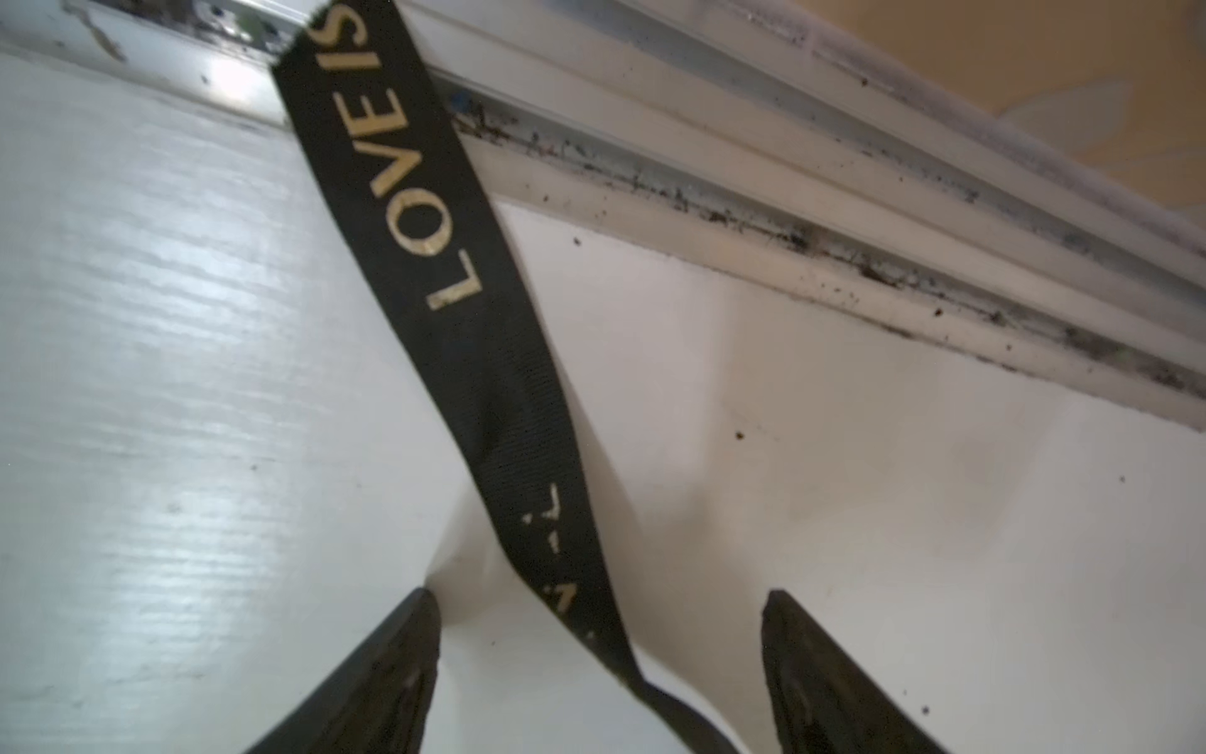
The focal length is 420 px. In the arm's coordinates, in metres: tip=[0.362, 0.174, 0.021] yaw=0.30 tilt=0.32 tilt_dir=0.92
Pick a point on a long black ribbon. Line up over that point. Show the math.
Long black ribbon: at (399, 186)
Where the gripper would land: (590, 594)
Error right in the image ≈ -0.033 m
Error up in the image ≈ 0.085 m
Image right, in the arm's axes = (cos(yaw), sin(yaw)) = (cos(0.30), sin(0.30)) = (0.955, 0.296)
Image up, in the arm's axes = (-sin(yaw), cos(yaw)) = (-0.296, 0.955)
Move = error right × image right + error up × image up = -0.033 × (0.955, 0.296) + 0.085 × (-0.296, 0.955) = (-0.057, 0.071) m
Goal = tip + move = (0.362, 0.174) + (-0.057, 0.071) = (0.305, 0.245) m
Distance to move = √((-0.057)² + 0.071²) = 0.091 m
Lined up before moving (within 0.02 m)? 0.091 ≥ 0.02, so no
